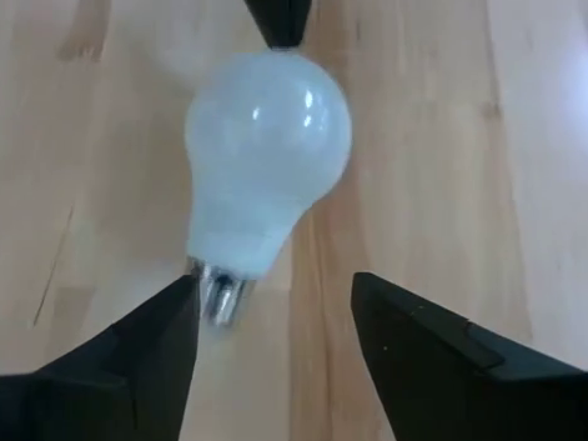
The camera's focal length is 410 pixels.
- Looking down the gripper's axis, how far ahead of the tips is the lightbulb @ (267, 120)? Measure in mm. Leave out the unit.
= 31
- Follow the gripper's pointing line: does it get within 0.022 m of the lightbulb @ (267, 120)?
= no
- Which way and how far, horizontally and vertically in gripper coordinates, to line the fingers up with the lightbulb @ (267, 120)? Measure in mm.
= 5 to the left, 41 up
